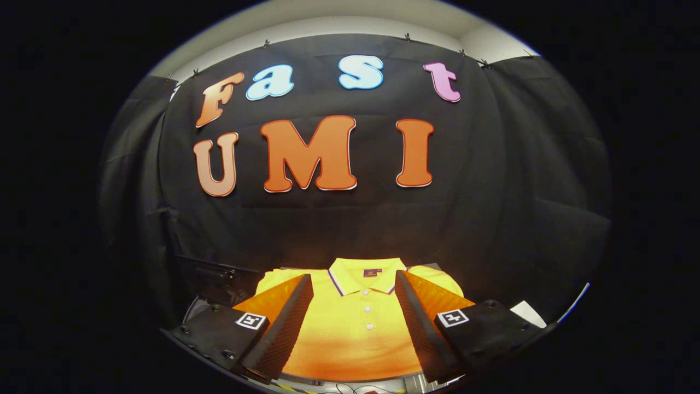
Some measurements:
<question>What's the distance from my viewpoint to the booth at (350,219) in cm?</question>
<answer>71.7 centimetres</answer>
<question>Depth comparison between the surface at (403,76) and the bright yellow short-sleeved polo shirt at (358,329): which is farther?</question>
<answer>the surface at (403,76)</answer>
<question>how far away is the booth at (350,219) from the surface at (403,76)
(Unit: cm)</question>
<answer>78.4 centimetres</answer>
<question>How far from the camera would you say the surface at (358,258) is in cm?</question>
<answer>76.2 centimetres</answer>
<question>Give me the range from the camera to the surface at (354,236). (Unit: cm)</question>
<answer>73.6 centimetres</answer>
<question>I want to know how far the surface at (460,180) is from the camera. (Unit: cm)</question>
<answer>70.5 centimetres</answer>
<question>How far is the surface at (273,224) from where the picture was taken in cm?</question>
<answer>70.4 centimetres</answer>
